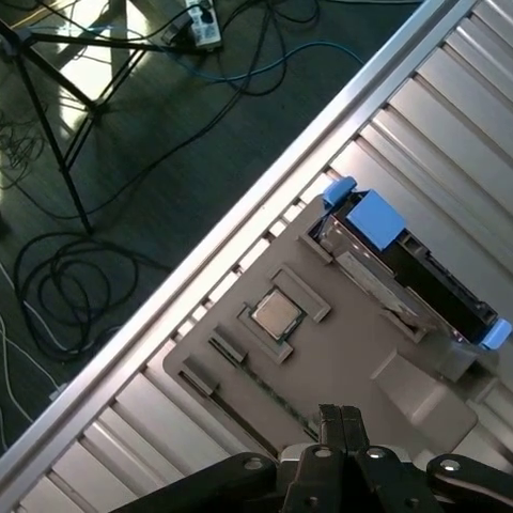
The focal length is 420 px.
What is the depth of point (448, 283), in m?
0.22
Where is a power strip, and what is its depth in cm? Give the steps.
Position in the image: (204, 16)
Endpoints: (191, 26), (217, 20)
Apparent size = sqrt((217 - 191)^2 + (26 - 20)^2) = 27 px
Actual size: about 7.4 cm
Distance = focal length * actual size / apparent size = 420 * 7.4 / 27 = 115.1 cm
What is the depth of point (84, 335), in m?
1.20
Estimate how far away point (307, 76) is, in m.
1.23
